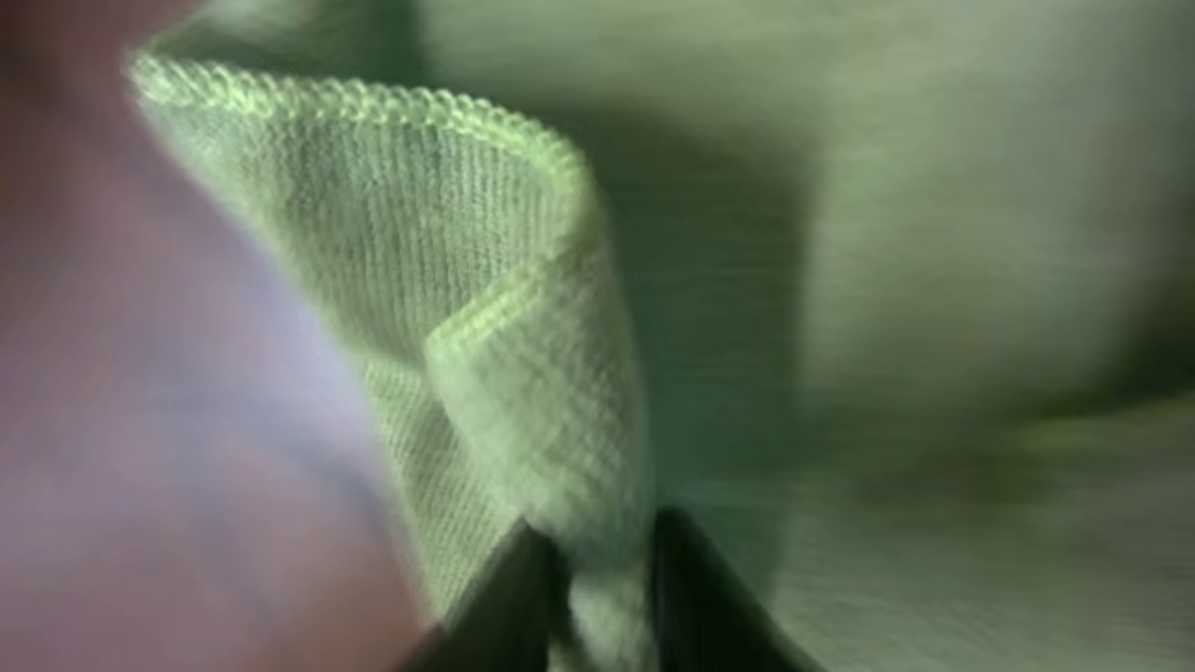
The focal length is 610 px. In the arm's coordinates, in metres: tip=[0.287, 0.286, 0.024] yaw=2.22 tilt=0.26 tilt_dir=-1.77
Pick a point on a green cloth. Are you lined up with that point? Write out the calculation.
Green cloth: at (794, 308)
Spot straight below the gripper: (590, 555)
Offset right in the picture: about 0.032 m
Offset up in the picture: about 0.034 m
Picture right, in the arm's axes = (cos(yaw), sin(yaw)) = (cos(2.22), sin(2.22)) = (-0.605, 0.797)
Picture up, in the arm's axes = (-sin(yaw), cos(yaw)) = (-0.797, -0.605)
Move = offset right * picture right + offset up * picture up = 0.032 * (-0.605, 0.797) + 0.034 * (-0.797, -0.605) = (-0.046, 0.005) m
Target = tip + move = (0.287, 0.286) + (-0.046, 0.005) = (0.241, 0.291) m
Length of the move = sqrt((-0.046)^2 + 0.005^2) = 0.046 m
Lined up (within 0.02 m)? 0.046 >= 0.02, so no
